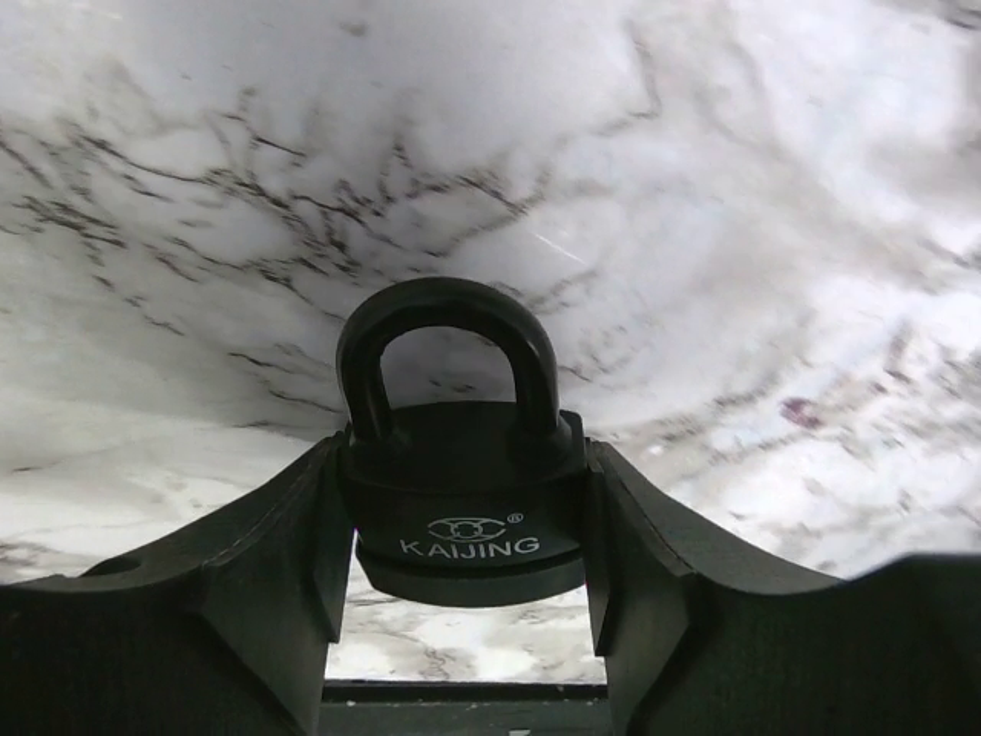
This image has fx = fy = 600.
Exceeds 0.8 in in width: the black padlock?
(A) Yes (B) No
(A)

